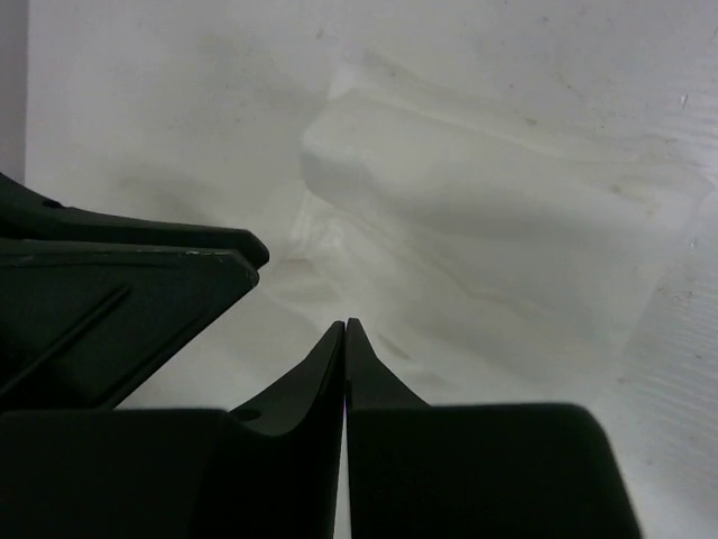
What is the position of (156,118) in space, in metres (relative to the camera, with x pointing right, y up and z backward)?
(-0.153, 0.116, -0.329)

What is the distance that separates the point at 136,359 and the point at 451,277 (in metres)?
0.134

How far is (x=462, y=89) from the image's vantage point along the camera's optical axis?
7.58 inches

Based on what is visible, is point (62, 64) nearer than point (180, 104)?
No

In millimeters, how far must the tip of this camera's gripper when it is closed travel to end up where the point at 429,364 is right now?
81

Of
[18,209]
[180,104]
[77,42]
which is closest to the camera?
[18,209]

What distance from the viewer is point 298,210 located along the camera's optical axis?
0.836 ft

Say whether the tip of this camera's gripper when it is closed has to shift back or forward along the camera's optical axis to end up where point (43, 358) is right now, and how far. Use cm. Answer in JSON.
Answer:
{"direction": "back", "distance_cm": 2.3}

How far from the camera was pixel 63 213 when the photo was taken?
0.487ft

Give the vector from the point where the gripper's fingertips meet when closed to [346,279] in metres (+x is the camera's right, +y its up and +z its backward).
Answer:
(-0.003, 0.016, -0.091)

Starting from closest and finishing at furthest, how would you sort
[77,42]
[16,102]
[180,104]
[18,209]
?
1. [18,209]
2. [180,104]
3. [77,42]
4. [16,102]

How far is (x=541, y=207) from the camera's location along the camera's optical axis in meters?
0.179

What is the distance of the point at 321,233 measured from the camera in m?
0.247

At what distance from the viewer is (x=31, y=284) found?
122mm

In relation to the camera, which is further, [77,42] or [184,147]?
[77,42]

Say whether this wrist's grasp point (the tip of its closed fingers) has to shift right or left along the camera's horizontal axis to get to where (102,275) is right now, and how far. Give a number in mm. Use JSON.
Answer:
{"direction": "left", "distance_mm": 68}

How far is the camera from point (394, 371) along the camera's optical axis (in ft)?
0.750

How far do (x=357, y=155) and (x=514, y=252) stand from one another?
0.308 feet

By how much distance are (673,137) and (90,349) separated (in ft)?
0.664

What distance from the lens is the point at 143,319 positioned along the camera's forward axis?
128mm

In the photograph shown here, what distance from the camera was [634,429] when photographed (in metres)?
0.168

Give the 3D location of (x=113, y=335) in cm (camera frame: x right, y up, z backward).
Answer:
(-7.3, -1.8, -12.8)

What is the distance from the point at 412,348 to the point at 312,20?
0.596 feet

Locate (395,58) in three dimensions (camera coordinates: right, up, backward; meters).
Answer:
(0.017, 0.103, -0.210)

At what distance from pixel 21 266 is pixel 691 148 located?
0.698 ft

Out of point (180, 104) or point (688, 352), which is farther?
point (180, 104)

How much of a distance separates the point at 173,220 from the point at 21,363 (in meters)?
0.215
